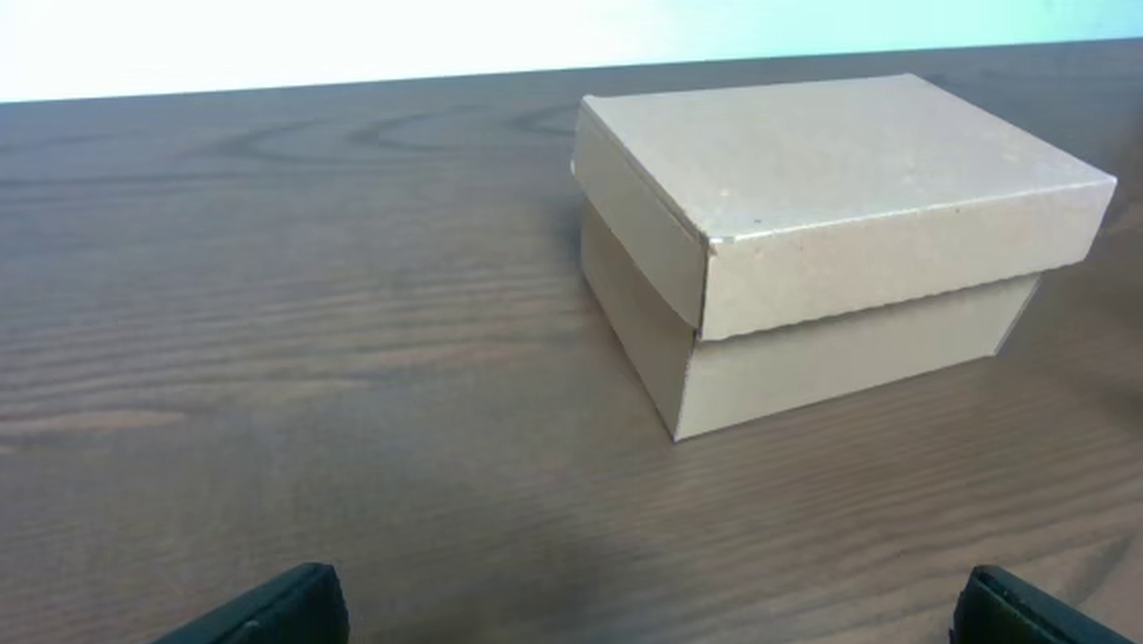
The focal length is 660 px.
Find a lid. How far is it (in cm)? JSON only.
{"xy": [818, 200], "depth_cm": 24.2}
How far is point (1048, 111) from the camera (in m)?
0.618
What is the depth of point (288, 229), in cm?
38.4
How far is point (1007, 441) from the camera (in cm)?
30.9
